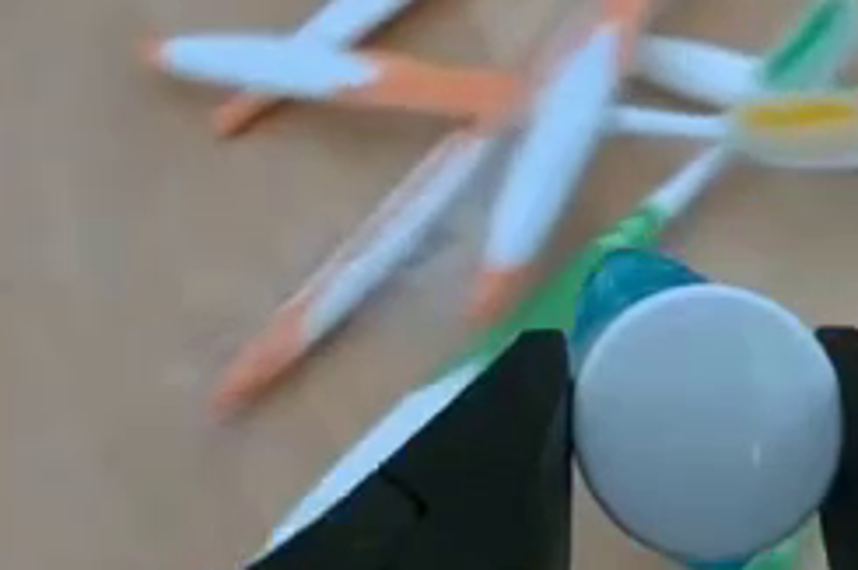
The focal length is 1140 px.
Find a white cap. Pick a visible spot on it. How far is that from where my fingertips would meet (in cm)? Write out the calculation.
Where the fingertips would meet: pixel (689, 374), depth ≈ 10.9 cm
White cap: pixel (702, 382), depth ≈ 9.2 cm
Ahead = object depth - fingertip depth = 9.2 - 10.9 = -1.7 cm
Right of the fingertips ≈ -0.1 cm
Down from the fingertips ≈ -0.2 cm
Straight-line distance = √(ahead² + right² + down²) = √((-1.7)² + (-0.1)² + (-0.2)²) = 1.7 cm
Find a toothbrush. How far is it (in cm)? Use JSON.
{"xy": [586, 68], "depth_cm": 24.3}
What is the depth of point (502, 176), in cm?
25.5
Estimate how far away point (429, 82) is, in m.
0.258
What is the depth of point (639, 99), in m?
0.261
